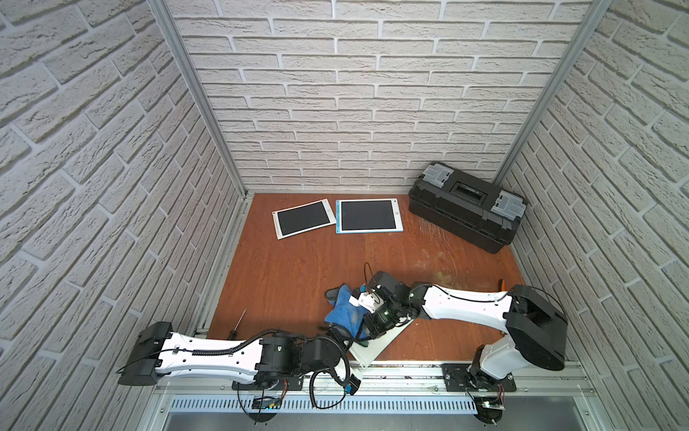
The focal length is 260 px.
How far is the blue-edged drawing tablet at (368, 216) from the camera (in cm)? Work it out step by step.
Endpoints: (335, 216), (401, 215)
Physical size ≈ 29.2 cm
Apparent size = √((401 - 335)² + (216 - 215)²) = 66 px
Depth = focal length · physical size / apparent size = 260 · 29.2 / 66 = 115.0 cm
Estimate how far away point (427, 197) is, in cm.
102.2
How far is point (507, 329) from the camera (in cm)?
43.9
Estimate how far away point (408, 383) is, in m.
0.750
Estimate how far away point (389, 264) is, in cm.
100.5
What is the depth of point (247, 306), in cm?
89.1
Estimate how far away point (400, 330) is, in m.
0.820
